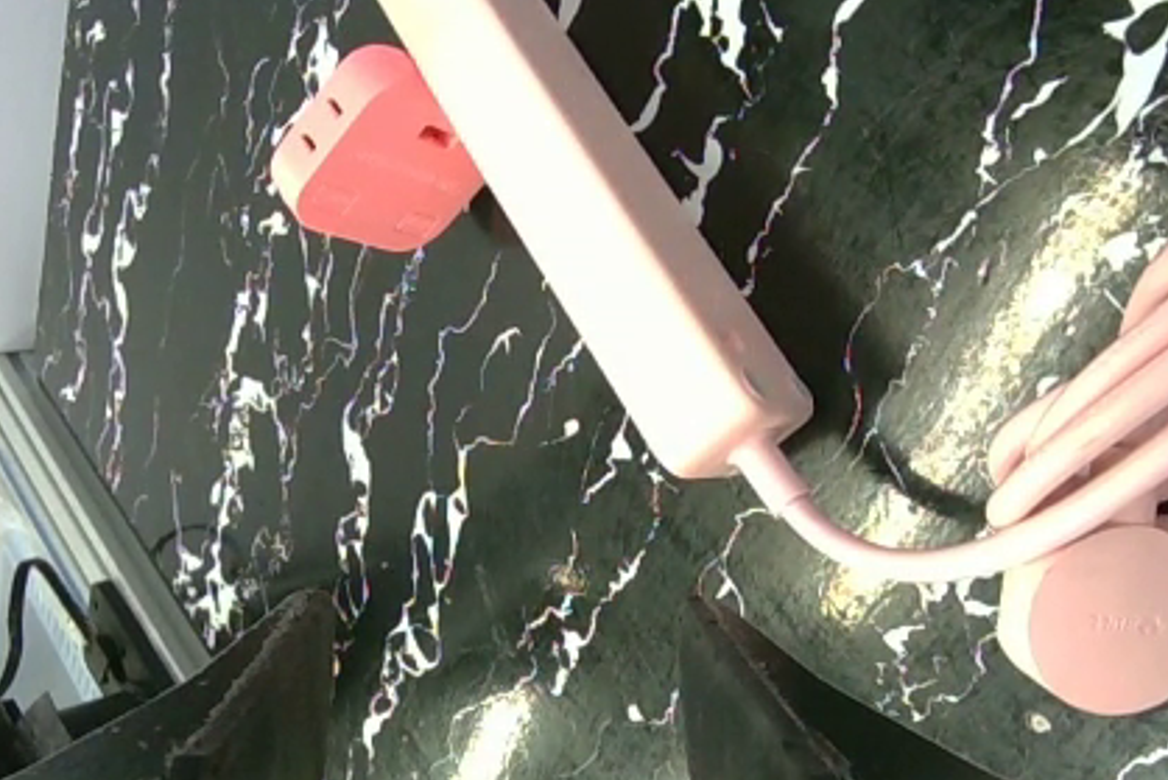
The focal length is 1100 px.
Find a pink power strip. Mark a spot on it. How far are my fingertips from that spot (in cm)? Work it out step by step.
Where the fingertips would meet: pixel (503, 616), depth ≈ 14.9 cm
Pink power strip: pixel (677, 336), depth ≈ 25.0 cm
Ahead = object depth - fingertip depth = 25.0 - 14.9 = 10.1 cm
Right of the fingertips ≈ 3.8 cm
Down from the fingertips ≈ -5.0 cm
Total distance = sqrt(ahead^2 + right^2 + down^2) = sqrt(10.1^2 + 3.8^2 + (-5.0)^2) = 11.9 cm
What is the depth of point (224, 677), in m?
0.110
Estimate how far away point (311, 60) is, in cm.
41.3
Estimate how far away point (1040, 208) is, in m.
0.226
